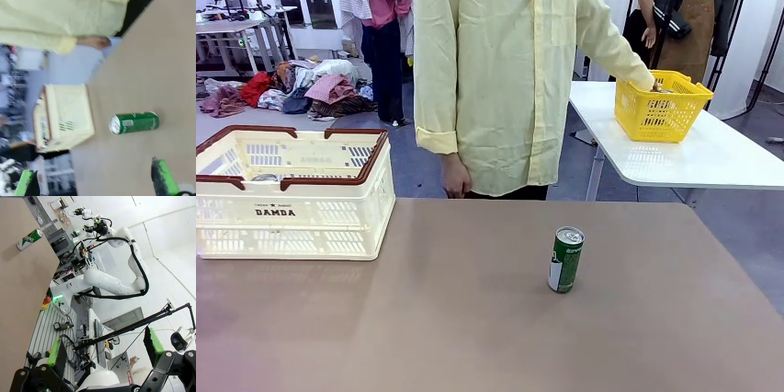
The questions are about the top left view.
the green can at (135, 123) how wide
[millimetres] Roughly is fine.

48 mm or so.

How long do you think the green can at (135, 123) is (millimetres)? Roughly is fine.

My estimate is 138 mm.

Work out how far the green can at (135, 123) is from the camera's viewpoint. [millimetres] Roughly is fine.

Estimated at 538 mm.

